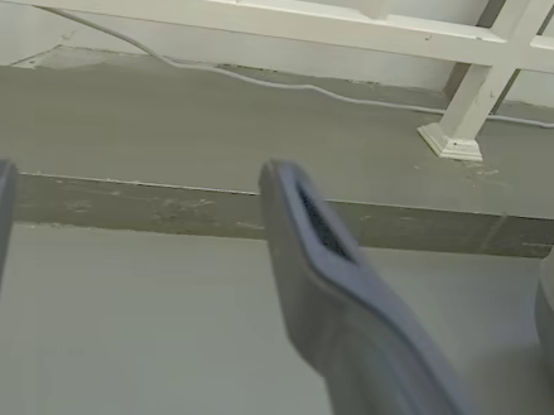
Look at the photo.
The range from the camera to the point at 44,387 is 55.7 centimeters.
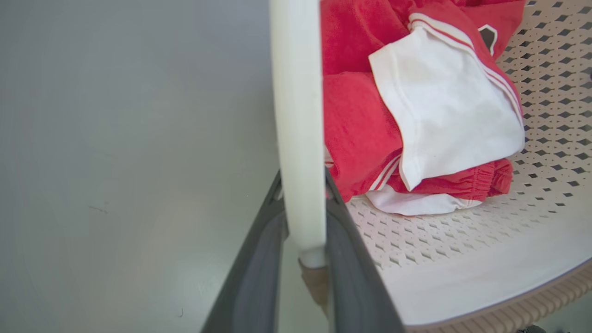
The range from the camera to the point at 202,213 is 24.2 centimeters.
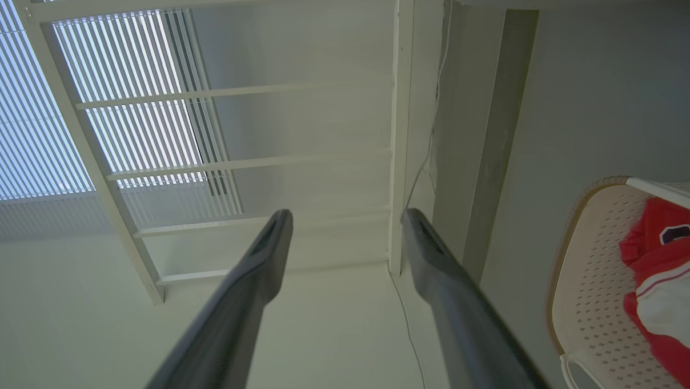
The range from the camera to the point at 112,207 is 77.0 centimeters.
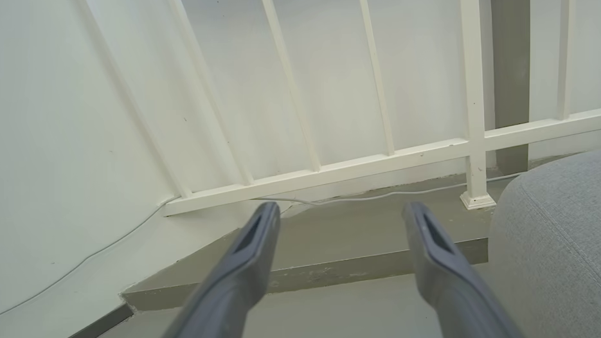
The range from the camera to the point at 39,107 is 75.4 centimeters.
